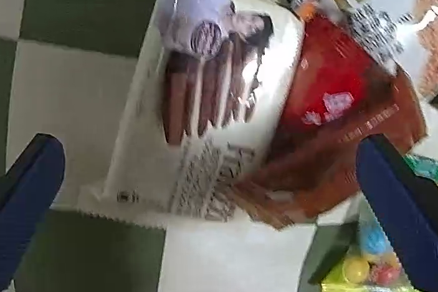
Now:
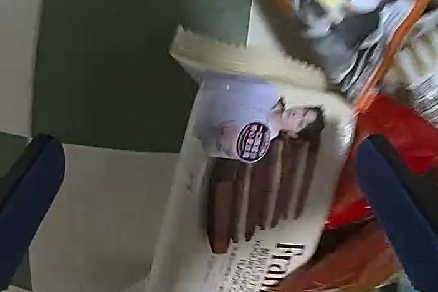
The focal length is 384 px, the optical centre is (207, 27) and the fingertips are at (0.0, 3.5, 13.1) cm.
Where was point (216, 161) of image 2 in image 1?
[171, 52]
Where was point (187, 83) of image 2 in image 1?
out of view
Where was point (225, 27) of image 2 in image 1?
out of view
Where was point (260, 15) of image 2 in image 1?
out of view
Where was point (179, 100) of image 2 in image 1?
[147, 7]
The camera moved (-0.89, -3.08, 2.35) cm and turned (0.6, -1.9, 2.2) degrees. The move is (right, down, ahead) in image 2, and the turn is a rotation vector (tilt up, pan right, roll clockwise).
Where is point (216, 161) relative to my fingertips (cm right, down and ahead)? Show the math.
Same point in image 1: (171, 52)
Lens distortion: small
Without the rotation = (171, 52) rotated by (-0.6, 1.9, -2.2) degrees = (185, 57)
Disparity in y = 57 - 161 = -104 px
Pixels from centre = 57 - 27 = 30 px
Depth = (focal length · move down - pixels from centre · move ahead) / disparity = (384 · (-3.08) - 30 · 2.35) / (-104) = (-1182.72 - 70.5) / (-104) = -1253.22 / (-104) = 12.1 cm
Right of the camera ≈ 0.3 cm
Down from the camera ≈ 4.4 cm
Offset = (right, down, depth) - fingertips = (0.3, 4.4, 12.1) - (0.0, 3.5, 13.1) = (0.3, 0.9, -1.0) cm
Between the fingers? yes
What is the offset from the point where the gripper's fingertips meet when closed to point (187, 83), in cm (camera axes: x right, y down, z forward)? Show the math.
Same point in image 1: out of view, so can't triangulate
Estimated depth ≈ 13.6 cm
Right of the camera = (x - centre x) · depth / focal length = (187 - 207) · 13.6 / 384 = -0.7 cm
Down from the camera = (y - centre y) · depth / focal length = (83 - 27) · 13.6 / 384 = 2.0 cm
Offset = (right, down, depth) - fingertips = (-0.7, 2.0, 13.6) - (0.0, 3.5, 13.1) = (-0.7, -1.5, 0.5) cm
Between the fingers? maybe
